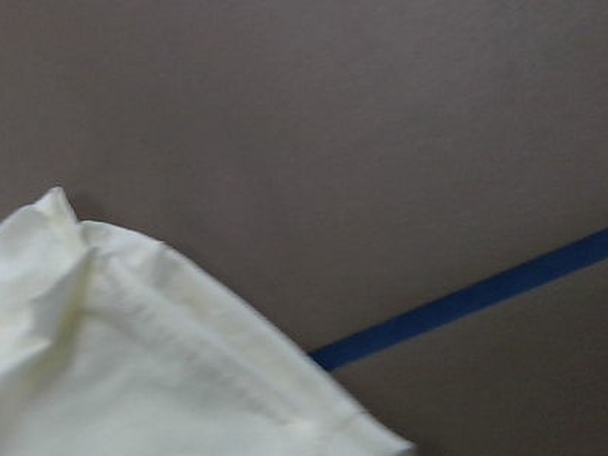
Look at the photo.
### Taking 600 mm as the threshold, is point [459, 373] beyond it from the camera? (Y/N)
N

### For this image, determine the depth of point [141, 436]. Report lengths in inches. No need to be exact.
approximately 11 in

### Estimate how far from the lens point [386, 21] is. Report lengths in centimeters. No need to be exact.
approximately 30 cm

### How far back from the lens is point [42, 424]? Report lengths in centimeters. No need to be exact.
approximately 30 cm

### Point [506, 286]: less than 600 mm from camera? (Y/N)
Y

